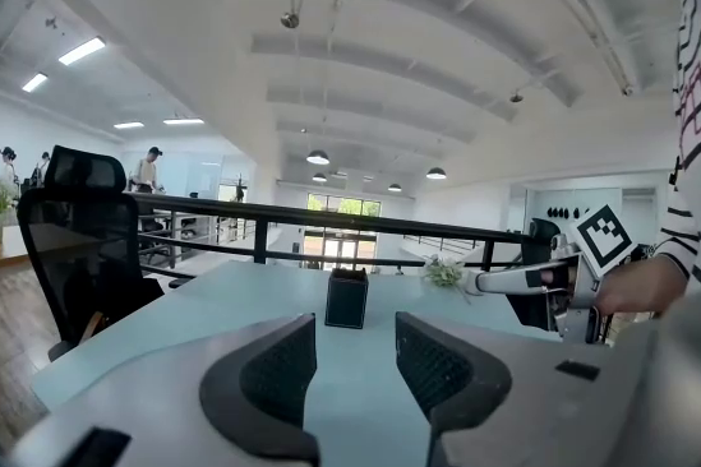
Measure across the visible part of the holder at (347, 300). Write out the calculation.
Actual size ≈ 9.1 cm
Opposite edges: (327, 296), (366, 300)
Size in the image = sqrt((366 - 327)^2 + (300 - 296)^2) = 39 px
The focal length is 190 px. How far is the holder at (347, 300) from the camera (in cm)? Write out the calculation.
Depth = focal length * actual size / size in the image = 190 * 9.1 / 39 = 44.3 cm
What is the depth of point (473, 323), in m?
0.48
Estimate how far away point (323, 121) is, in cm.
490.8
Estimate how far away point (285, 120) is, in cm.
499.6
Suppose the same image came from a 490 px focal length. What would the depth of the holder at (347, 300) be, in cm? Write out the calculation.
Depth = focal length * actual size / size in the image = 490 * 9.1 / 39 = 114.3 cm
